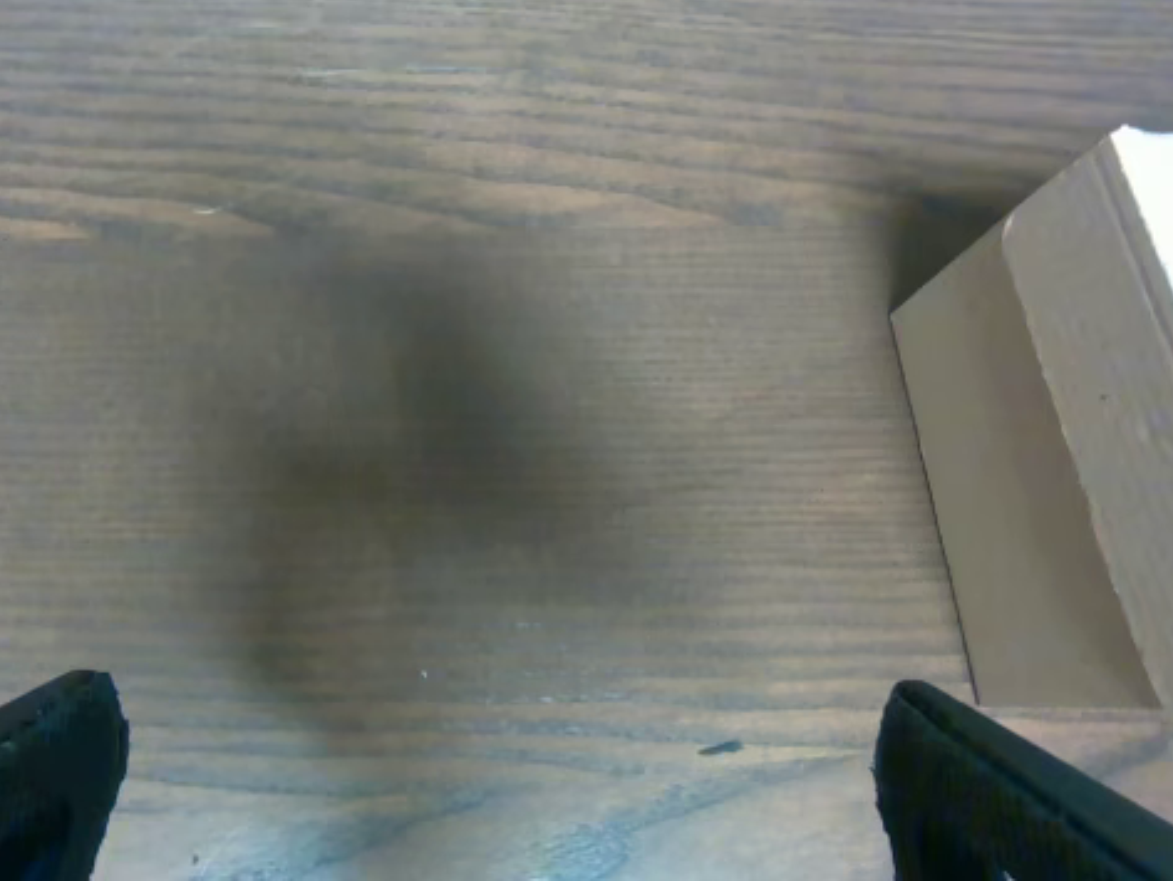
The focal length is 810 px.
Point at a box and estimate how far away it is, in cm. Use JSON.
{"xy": [1089, 336], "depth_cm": 19.8}
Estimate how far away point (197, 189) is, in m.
0.285
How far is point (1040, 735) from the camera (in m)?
0.249
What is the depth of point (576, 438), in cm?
26.6
